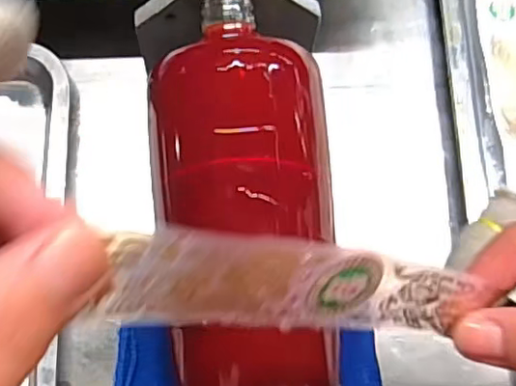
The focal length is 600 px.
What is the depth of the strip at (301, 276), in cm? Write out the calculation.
Edges: (106, 279), (470, 289)
True size ≈ 10.7 cm
Apparent size = √((470 - 106)² + (289 - 279)²) = 364 px
Depth = focal length · true size / apparent size = 600 · 10.7 / 364 = 17.6 cm
